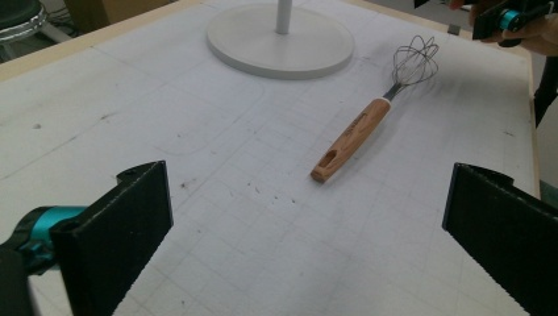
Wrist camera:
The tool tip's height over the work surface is 11 centimetres.
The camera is 19 centimetres above the work surface.
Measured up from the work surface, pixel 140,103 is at 0 centimetres.
